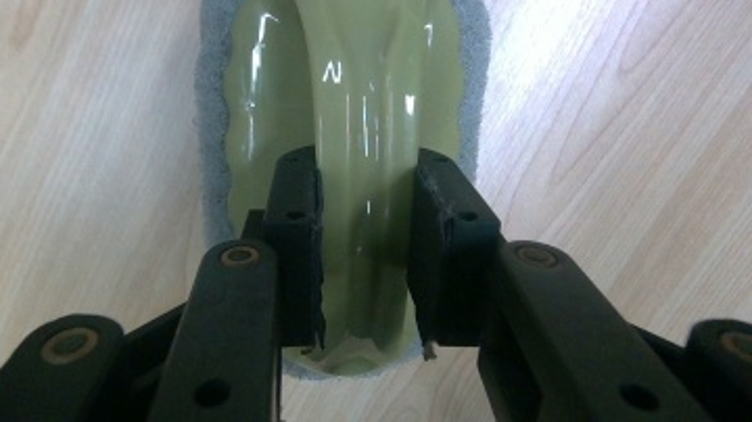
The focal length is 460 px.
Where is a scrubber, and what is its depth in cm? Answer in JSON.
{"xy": [343, 63], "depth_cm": 8.6}
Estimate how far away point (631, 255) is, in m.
0.193
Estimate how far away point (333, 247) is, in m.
0.093
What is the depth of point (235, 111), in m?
0.104
